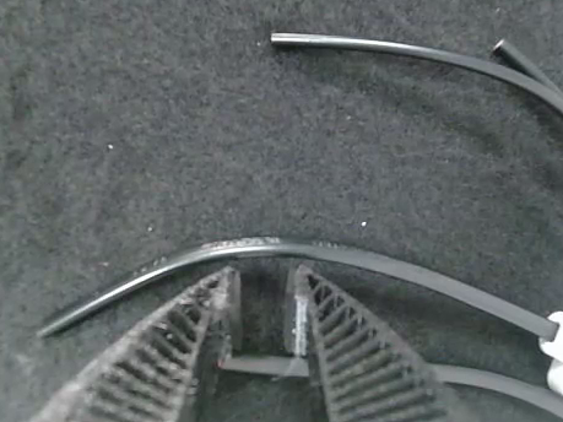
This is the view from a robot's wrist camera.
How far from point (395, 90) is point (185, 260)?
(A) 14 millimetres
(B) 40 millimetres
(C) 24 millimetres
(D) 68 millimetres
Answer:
(D)
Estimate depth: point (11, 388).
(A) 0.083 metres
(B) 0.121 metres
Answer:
(B)
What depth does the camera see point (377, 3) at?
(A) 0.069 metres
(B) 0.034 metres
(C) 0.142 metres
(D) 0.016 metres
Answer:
(C)
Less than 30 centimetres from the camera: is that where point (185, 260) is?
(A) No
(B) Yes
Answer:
(B)
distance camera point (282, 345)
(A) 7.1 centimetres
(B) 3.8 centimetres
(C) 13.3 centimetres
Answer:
(C)
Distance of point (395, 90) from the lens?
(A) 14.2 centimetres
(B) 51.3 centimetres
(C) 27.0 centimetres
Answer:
(A)
